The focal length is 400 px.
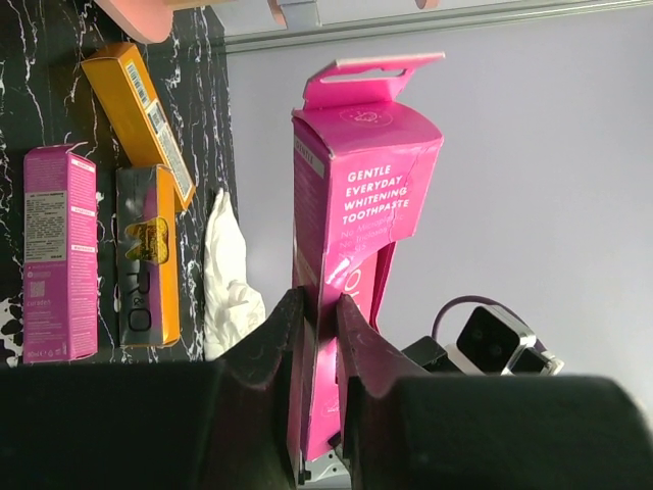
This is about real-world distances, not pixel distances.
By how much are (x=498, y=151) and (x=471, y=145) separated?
57 millimetres

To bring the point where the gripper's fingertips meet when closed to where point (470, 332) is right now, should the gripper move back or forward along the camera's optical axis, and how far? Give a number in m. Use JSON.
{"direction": "forward", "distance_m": 0.150}

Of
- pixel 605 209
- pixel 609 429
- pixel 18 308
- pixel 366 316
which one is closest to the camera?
pixel 609 429

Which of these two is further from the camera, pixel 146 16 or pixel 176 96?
pixel 176 96

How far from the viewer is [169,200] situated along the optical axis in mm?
438

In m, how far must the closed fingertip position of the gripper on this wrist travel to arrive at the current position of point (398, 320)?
0.752

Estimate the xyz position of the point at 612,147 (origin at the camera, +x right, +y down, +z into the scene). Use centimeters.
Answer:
(59.7, -21.2, 82.5)

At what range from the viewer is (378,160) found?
0.349ft

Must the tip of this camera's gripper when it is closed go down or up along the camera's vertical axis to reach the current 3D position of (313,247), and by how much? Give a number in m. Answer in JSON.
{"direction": "up", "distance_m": 0.020}

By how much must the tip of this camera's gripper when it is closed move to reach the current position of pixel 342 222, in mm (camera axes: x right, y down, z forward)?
(6, -27, -35)

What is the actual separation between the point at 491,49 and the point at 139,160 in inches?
30.12

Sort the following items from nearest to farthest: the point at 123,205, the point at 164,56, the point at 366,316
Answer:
1. the point at 366,316
2. the point at 123,205
3. the point at 164,56

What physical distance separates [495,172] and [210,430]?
0.909 meters

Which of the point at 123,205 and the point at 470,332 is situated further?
the point at 123,205

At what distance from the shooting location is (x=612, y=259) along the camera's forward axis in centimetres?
82.6

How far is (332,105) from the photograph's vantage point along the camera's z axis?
0.118m

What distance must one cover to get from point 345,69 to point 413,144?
0.090 ft

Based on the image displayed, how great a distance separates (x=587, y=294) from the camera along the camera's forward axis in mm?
832

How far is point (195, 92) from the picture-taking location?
660 millimetres

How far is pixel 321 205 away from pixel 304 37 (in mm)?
882

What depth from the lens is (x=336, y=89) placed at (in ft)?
0.367

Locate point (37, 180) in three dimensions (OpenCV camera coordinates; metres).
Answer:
(-0.224, -0.053, 0.302)

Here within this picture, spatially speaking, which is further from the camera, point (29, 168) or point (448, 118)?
point (448, 118)

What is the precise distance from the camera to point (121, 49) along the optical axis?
1.297 ft

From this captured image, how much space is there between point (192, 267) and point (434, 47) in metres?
0.688

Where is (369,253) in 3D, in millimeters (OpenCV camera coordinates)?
(14, 2, 130)

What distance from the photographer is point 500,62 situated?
2.772 feet
